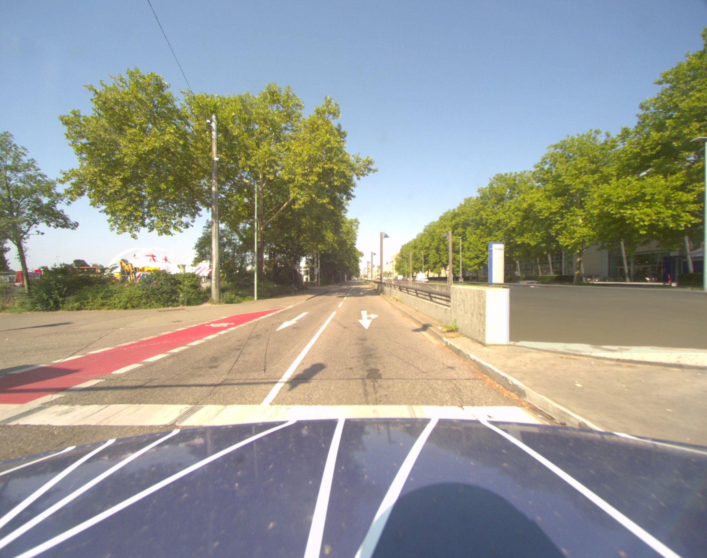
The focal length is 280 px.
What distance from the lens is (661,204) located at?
59.3 feet

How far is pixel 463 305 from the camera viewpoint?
612cm

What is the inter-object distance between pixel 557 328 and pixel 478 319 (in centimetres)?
117

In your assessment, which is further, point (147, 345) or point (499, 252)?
point (499, 252)

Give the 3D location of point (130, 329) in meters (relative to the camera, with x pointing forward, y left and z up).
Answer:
(10.11, 8.53, -1.92)

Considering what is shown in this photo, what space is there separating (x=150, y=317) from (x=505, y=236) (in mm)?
43497

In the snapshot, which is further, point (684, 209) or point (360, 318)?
point (684, 209)

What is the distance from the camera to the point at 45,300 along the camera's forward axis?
506 inches

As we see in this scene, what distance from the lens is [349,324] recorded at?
10122 mm

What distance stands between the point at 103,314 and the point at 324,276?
47623 millimetres

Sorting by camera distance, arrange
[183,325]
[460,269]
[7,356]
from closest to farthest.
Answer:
[7,356] < [183,325] < [460,269]

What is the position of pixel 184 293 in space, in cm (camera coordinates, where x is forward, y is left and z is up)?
(1527, 968, -83)

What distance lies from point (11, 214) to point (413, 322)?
1917cm

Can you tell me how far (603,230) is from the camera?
22534mm

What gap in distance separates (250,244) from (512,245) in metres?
36.5

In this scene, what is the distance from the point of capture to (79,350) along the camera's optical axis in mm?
6978

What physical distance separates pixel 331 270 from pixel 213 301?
59481mm

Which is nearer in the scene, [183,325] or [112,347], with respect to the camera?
[112,347]

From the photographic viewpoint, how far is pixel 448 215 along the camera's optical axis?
73.2 metres

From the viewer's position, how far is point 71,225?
45.5ft

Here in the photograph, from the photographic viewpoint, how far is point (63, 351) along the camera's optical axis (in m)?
6.90

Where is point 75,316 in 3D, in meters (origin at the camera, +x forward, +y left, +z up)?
(12.33, 13.10, -1.77)

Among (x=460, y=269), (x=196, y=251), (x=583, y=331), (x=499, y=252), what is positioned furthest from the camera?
(x=460, y=269)
